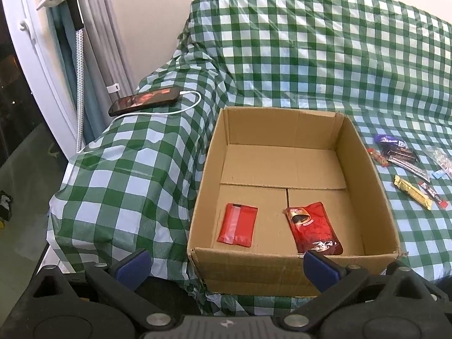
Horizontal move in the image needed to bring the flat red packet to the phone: left.
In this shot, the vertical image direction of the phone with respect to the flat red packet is up.
